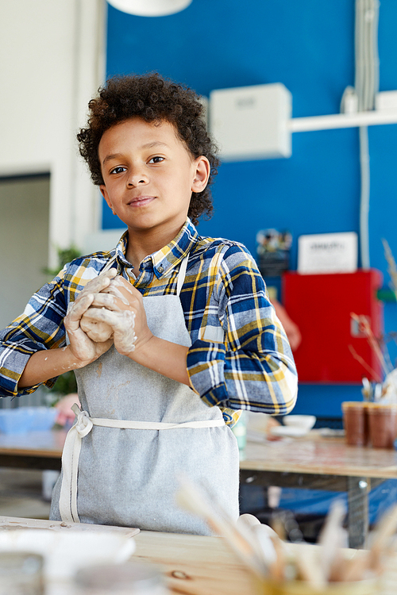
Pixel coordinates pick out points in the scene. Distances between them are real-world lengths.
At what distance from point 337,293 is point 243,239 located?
2.46 feet

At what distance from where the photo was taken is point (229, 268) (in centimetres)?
93

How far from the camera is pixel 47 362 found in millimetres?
958

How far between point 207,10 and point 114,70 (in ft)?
2.50

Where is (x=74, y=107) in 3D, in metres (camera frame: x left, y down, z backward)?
(0.88, -1.35, -4.39)

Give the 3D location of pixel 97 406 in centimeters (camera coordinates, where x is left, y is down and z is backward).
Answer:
(15, 16, -92)

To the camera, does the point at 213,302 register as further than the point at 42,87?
No

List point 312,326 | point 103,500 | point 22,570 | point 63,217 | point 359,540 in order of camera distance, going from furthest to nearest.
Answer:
point 63,217 → point 312,326 → point 359,540 → point 103,500 → point 22,570

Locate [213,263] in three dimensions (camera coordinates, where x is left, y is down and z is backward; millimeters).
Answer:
(-23, -52, -957)

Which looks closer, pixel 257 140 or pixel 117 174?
pixel 117 174

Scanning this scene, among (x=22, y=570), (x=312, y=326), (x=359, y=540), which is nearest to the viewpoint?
(x=22, y=570)

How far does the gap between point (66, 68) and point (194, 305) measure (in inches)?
155

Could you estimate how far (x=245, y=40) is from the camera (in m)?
4.10

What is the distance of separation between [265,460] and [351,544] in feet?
1.00

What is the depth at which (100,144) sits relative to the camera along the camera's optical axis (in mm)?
1059

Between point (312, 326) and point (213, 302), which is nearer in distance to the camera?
point (213, 302)

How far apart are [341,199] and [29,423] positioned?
2343 mm

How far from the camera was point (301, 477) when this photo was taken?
169 cm

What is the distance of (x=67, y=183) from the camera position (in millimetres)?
4371

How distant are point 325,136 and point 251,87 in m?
0.56

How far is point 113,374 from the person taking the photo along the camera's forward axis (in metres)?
0.92

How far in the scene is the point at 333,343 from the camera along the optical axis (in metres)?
3.59

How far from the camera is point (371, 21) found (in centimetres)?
374
